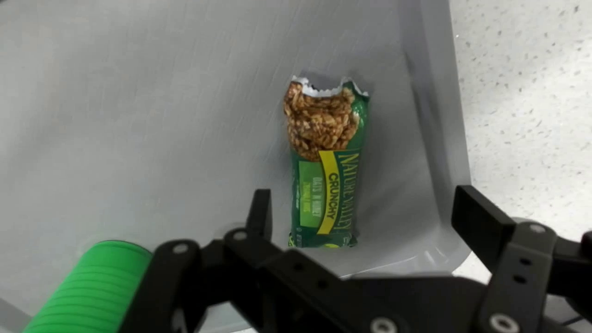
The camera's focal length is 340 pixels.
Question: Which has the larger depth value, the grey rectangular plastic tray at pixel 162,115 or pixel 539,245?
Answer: The grey rectangular plastic tray at pixel 162,115

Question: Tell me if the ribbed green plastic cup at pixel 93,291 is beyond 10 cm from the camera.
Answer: Yes

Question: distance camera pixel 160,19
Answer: Around 16.5 cm

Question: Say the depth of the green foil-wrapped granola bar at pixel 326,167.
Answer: Around 19.0 cm

